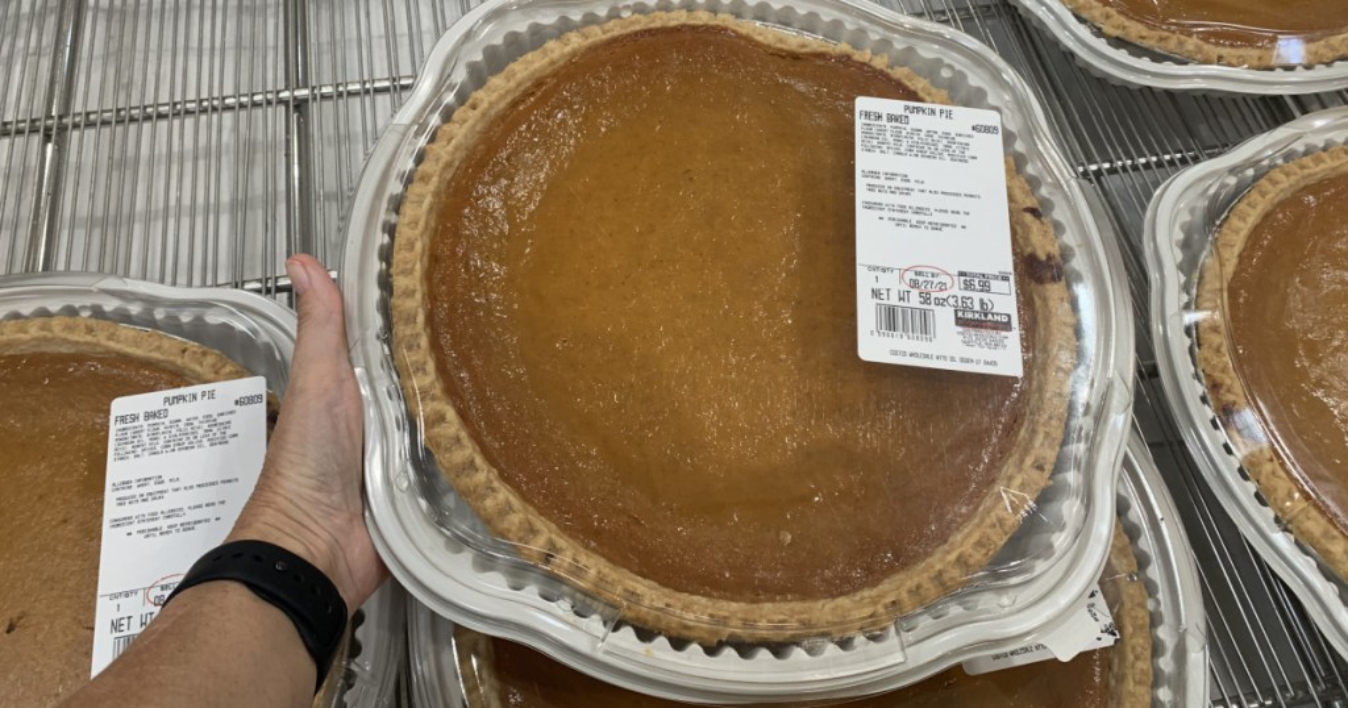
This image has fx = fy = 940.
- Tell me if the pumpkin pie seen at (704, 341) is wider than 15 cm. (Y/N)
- Y
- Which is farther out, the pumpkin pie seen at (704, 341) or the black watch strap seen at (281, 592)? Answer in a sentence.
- Of the pumpkin pie seen at (704, 341) and the black watch strap seen at (281, 592), the one farther from the camera is the pumpkin pie.
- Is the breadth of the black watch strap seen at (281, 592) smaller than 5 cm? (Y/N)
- Y
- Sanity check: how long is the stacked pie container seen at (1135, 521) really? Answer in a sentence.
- The estimate for the length of the stacked pie container seen at (1135, 521) is 37.3 cm.
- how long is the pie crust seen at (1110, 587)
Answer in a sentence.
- The span of the pie crust seen at (1110, 587) along its longest direction is 31.9 cm.
